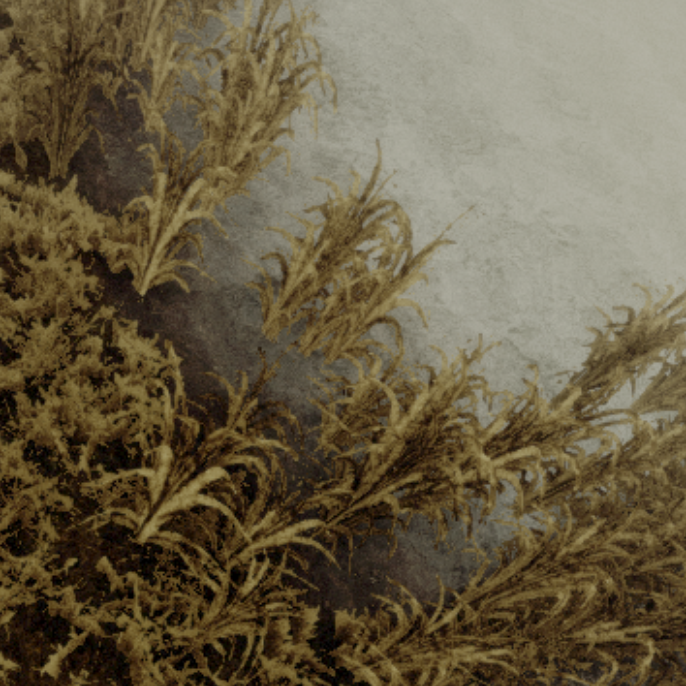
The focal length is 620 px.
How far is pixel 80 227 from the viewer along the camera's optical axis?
5.07 metres

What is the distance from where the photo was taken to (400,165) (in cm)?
884

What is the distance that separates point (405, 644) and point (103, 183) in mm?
4957

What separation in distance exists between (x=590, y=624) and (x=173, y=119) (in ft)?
21.0

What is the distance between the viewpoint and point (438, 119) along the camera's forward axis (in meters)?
10.1

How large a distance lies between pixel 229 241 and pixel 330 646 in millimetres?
4035

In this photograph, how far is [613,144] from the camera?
12.7 meters

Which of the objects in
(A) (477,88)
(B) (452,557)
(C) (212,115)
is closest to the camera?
(B) (452,557)

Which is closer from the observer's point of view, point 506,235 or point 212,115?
point 212,115

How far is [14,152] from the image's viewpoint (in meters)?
5.78

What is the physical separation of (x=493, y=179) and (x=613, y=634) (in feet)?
22.9

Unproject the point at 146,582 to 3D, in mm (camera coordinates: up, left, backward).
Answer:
(-1651, 1355, -3948)

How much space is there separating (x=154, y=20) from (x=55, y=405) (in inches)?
179

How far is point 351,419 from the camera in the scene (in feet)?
16.8

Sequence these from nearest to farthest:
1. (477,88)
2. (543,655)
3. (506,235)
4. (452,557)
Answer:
(543,655) < (452,557) < (506,235) < (477,88)

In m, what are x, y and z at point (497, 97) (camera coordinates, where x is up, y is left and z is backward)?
(3.92, -2.48, -11.41)

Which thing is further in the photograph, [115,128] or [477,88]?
[477,88]

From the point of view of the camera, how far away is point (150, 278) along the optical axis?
537 centimetres

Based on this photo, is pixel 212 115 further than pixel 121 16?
No

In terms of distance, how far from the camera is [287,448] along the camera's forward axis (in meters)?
3.41

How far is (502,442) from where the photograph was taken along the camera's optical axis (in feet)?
15.4

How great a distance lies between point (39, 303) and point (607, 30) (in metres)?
15.7

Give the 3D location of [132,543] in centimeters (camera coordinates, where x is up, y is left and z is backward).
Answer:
(-147, 154, -423)
